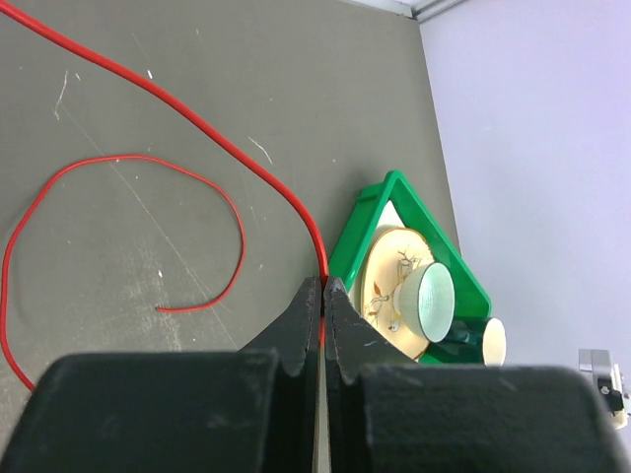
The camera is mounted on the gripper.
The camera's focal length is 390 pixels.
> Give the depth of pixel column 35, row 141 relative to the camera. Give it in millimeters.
Somewhere near 293 mm.
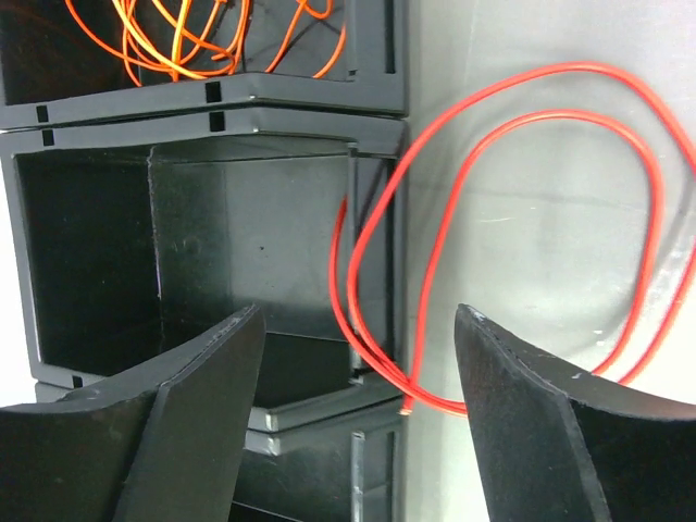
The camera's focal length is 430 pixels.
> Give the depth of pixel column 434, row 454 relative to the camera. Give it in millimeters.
Somewhere near 225 mm.
